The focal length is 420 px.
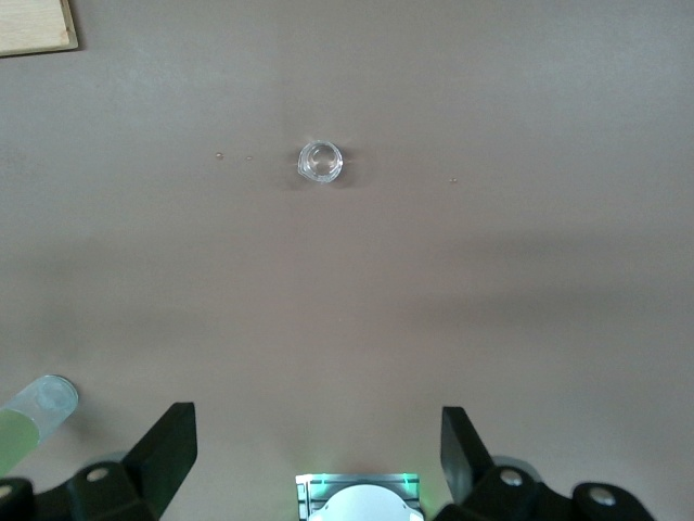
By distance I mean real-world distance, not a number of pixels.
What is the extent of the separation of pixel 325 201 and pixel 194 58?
232mm

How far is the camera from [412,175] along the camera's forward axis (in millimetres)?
535

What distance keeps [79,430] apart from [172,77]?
0.55 m

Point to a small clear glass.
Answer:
(320, 162)

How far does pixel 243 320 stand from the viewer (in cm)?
59.6

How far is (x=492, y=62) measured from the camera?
496 millimetres

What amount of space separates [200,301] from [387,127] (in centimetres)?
34.6

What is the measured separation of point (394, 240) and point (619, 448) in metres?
0.49

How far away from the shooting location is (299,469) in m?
0.67

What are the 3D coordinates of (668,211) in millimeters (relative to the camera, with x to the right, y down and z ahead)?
(417, -67, 543)

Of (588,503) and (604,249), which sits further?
(604,249)

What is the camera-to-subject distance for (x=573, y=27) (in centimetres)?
48.4

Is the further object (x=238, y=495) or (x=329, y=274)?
(x=238, y=495)

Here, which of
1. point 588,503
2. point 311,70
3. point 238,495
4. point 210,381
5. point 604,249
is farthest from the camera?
point 238,495

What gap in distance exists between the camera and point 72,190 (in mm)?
548

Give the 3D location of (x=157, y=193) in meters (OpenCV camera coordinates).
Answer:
(-0.251, -0.090, 0.547)

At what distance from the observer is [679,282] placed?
571mm

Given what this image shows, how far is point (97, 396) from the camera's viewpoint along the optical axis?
0.64 metres
